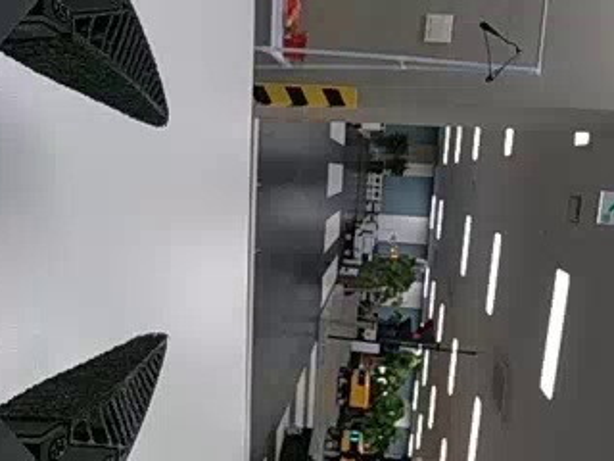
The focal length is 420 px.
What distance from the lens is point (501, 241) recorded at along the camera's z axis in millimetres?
5977

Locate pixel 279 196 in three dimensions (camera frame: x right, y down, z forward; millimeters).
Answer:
(-256, -319, 3964)

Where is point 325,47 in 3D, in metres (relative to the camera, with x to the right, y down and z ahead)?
(0.091, -0.893, 2.012)

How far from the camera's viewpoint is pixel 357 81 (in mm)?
2003

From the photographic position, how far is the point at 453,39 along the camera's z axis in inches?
74.39

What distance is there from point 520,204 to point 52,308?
19.062 ft

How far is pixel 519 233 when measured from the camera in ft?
17.124

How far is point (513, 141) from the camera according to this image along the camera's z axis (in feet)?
18.927

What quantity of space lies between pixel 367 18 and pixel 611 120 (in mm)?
1321

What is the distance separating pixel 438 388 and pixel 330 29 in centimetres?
880.0

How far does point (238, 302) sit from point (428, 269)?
34.695ft

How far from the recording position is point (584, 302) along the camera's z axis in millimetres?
3376

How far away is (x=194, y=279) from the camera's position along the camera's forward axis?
0.435 metres

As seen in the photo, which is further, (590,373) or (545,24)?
(590,373)

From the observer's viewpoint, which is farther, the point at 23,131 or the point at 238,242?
the point at 238,242

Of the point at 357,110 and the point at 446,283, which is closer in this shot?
the point at 357,110

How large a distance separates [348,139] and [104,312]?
29.718ft

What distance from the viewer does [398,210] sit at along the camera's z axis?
36.303 feet

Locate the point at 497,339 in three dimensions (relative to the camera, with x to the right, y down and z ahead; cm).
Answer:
(273.9, 155.5, 578.4)

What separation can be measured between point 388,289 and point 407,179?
3.280 m

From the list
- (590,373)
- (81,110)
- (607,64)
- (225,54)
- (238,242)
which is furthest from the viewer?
(590,373)

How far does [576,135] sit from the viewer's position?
12.072 ft

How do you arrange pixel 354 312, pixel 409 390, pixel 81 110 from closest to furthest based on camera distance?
pixel 81 110 → pixel 354 312 → pixel 409 390
